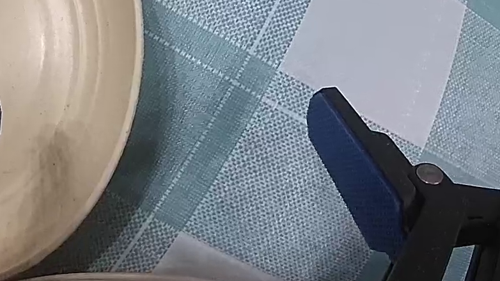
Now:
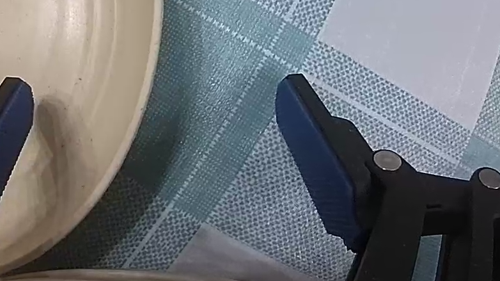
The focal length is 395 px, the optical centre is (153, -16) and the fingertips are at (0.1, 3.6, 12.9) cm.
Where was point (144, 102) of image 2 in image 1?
[129, 126]
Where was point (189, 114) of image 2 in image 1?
[165, 137]
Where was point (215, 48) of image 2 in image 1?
[187, 78]
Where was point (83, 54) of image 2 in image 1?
[71, 82]
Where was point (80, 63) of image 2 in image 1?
[68, 91]
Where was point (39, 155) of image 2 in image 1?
[33, 174]
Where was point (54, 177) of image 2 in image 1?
[47, 194]
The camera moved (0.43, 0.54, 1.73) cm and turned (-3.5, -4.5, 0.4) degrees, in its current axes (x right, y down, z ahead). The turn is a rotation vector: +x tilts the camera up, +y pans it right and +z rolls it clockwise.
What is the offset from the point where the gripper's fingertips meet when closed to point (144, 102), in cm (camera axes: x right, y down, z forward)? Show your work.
Match in image 1: (129, 126)
Lens distortion: small
With the camera's turn undone = (129, 126) rotated by (3.5, 4.5, -0.4) degrees = (161, 99)
Parallax in x = 161 - 144 = 17 px
Pixels from centre = 161 - 153 = 8 px
Depth = (focal length × move right - pixels from centre × move ahead) / parallax = (395 × 0.43 - 8 × 1.73) / 17 = (169.85 - 13.84) / 17 = 156.01 / 17 = 9.2 cm
Right of the camera = (x - centre x) × depth / focal length = (144 - 153) × 9.2 / 395 = -0.2 cm
Down from the camera = (y - centre y) × depth / focal length = (102 - (-16)) × 9.2 / 395 = 2.7 cm
From the fingertips = (right, down, depth) - fingertips = (-0.2, 2.7, 9.2) - (0.1, 3.6, 12.9) = (-0.3, -0.9, -3.7) cm
Between the fingers? maybe
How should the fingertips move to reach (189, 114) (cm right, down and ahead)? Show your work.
Match in image 1: (165, 137)
Lens distortion: small
With the camera's turn undone = (165, 137) rotated by (3.5, 4.5, -0.4) degrees = (197, 110)
Parallax in x = 197 - 189 = 8 px, too small to triangulate
Depth by eye ≈ 12.5 cm
Right of the camera ≈ 1.2 cm
Down from the camera ≈ 4.3 cm
From the fingertips = (right, down, depth) - fingertips = (1.2, 4.3, 12.5) - (0.1, 3.6, 12.9) = (1.1, 0.7, -0.4) cm
Between the fingers? yes
